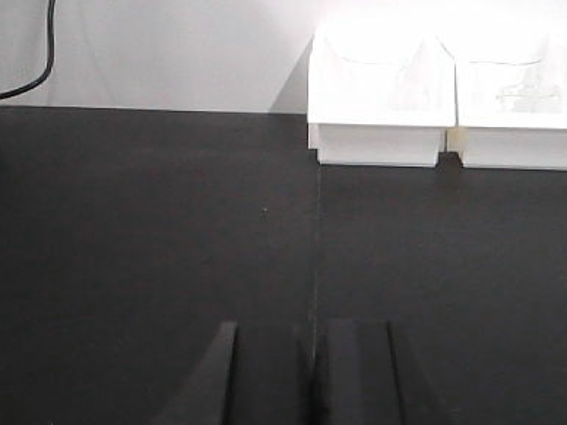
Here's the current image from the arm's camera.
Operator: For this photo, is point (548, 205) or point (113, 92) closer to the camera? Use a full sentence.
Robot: Of point (548, 205) and point (113, 92), the shallower in depth is point (548, 205).
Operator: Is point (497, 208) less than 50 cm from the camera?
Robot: No
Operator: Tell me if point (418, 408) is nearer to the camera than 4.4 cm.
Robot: No
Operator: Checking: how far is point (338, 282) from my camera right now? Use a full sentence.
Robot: Point (338, 282) lies at roughly 53.6 cm from the camera.
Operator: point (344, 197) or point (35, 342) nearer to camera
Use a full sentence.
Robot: Out of point (344, 197) and point (35, 342), closest to the camera is point (35, 342).
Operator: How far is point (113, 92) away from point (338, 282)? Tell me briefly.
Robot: Straight-line distance, point (113, 92) to point (338, 282): 54.2 cm.
